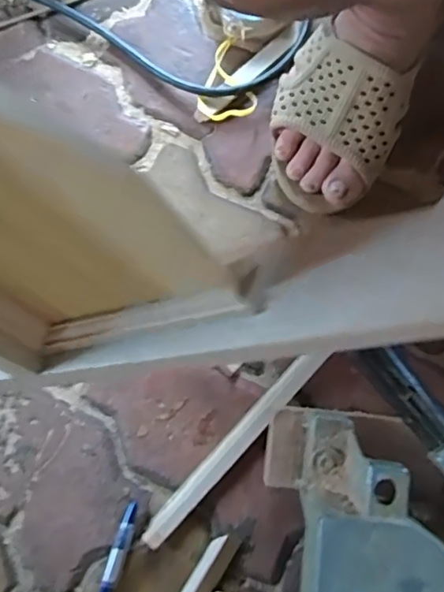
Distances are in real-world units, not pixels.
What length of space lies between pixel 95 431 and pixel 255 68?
345 mm

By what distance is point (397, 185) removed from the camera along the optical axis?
1.653 feet

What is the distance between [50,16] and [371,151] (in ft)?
1.14

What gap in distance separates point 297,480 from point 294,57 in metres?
0.35

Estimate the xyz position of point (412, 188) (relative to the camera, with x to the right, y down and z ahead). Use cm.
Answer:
(17.4, -9.9, 49.9)

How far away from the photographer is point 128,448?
0.48 m

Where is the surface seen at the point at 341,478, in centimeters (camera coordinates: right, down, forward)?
(8.4, 12.7, 40.3)

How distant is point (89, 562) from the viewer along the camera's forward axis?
47.4 centimetres

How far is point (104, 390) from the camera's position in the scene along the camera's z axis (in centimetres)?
49.1

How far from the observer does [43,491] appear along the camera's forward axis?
1.584 feet

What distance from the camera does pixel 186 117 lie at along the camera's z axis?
51.8 centimetres

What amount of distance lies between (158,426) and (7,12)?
0.43 m

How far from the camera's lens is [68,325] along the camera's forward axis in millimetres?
340

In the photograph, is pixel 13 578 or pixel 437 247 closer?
pixel 437 247

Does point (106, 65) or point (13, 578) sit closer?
point (13, 578)

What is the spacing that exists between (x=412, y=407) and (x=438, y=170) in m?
0.24

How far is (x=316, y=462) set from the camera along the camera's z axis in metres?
0.41

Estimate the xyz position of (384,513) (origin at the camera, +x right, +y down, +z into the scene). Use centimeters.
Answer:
(9.8, 12.9, 34.7)

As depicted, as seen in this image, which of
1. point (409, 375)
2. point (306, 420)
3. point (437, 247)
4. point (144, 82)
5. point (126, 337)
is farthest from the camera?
point (144, 82)

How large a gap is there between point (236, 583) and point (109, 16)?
51.8 cm

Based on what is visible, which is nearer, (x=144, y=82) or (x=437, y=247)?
(x=437, y=247)

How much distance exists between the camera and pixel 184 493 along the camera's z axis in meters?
0.47

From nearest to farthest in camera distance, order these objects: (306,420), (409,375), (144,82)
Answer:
(409,375), (306,420), (144,82)
